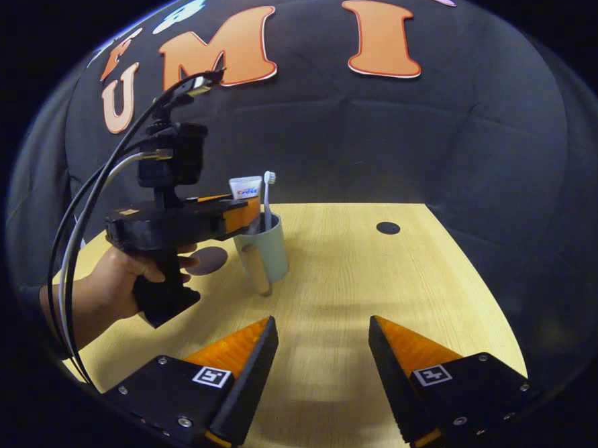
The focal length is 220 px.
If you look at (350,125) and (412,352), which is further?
(350,125)

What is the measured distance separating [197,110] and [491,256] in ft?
2.893

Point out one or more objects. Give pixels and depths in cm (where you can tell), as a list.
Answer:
- dark round coaster [210, 259]: 38.5 cm
- cup [272, 251]: 29.2 cm
- tube [245, 186]: 29.7 cm
- wooden handle [256, 271]: 25.9 cm
- brush [268, 197]

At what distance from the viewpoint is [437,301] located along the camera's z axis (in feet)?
0.771

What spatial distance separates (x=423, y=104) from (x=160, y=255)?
529 millimetres

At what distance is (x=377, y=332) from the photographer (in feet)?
0.403

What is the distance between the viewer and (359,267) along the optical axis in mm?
326

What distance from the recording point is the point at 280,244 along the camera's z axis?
299 mm

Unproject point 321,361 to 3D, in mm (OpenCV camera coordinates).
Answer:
(21, 168, 188)

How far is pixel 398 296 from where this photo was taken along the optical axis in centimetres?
25.8

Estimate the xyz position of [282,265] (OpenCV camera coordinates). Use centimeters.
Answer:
(-2.6, 7.1, 31.5)

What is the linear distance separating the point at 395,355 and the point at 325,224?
0.389m

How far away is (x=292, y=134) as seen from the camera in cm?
44.5

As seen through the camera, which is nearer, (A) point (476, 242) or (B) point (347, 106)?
(B) point (347, 106)

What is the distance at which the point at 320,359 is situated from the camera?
0.190m

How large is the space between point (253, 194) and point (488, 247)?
23.21 inches

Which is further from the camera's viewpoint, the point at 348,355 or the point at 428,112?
the point at 428,112

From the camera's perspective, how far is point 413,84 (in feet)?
1.014
